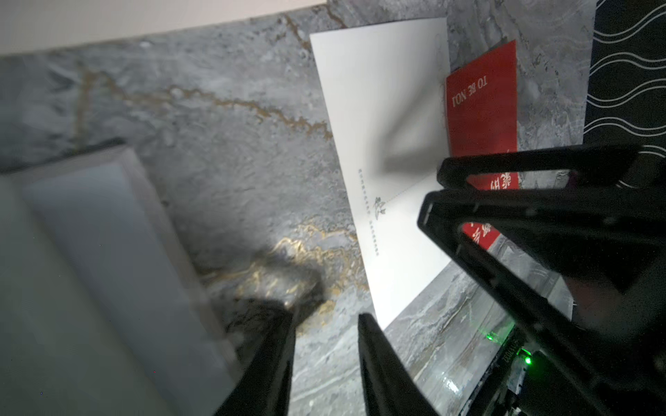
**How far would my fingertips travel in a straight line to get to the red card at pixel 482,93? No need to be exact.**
Around 7 inches.

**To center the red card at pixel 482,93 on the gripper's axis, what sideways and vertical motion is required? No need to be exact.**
Right 4 inches, up 3 inches.

